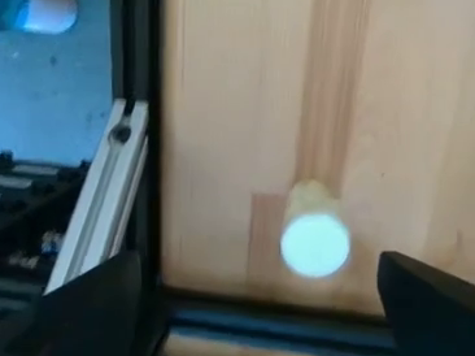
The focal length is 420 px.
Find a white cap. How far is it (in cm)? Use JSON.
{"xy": [316, 233], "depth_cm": 16.1}
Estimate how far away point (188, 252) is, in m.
0.248
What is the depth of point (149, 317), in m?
0.234
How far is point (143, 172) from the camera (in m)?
0.228
